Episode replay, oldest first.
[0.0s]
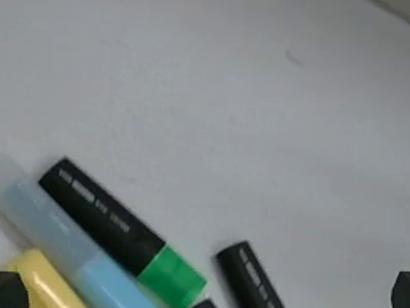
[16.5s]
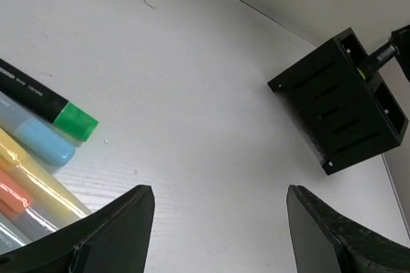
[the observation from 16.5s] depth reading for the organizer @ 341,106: 550 millimeters
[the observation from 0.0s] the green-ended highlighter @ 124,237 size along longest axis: 105 millimeters
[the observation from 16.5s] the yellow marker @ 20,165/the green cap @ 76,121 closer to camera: the yellow marker
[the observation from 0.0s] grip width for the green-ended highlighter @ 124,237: 25 millimeters
